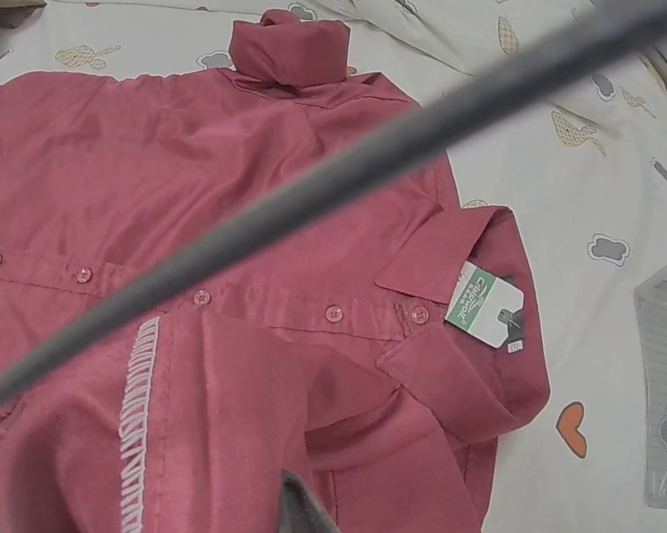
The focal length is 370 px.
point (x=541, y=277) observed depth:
0.31 metres
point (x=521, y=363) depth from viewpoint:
0.24 metres
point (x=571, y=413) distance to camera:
0.25 metres
